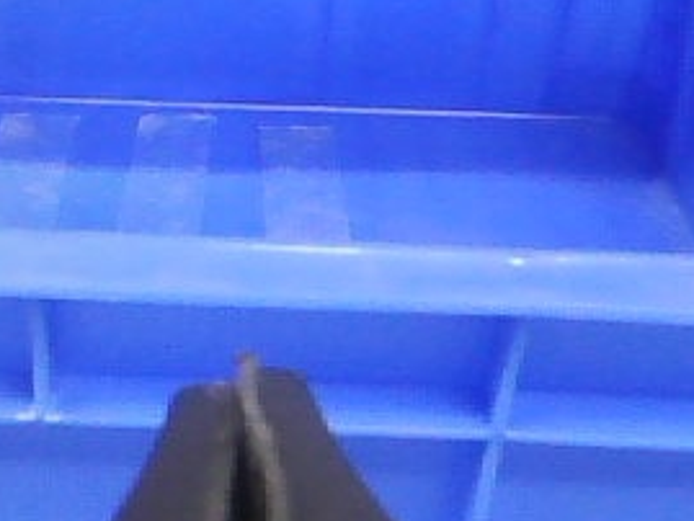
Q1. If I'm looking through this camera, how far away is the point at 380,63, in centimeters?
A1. It's roughly 47.4 centimeters from the lens.

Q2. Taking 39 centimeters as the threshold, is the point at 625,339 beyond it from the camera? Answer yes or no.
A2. no

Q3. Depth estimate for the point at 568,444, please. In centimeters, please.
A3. About 18.9 centimeters.

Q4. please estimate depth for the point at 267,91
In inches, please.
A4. The depth is 18.8 inches.

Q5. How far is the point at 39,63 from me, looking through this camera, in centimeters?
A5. Its depth is about 46.5 centimeters.

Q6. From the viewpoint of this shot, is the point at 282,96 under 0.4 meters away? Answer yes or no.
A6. no

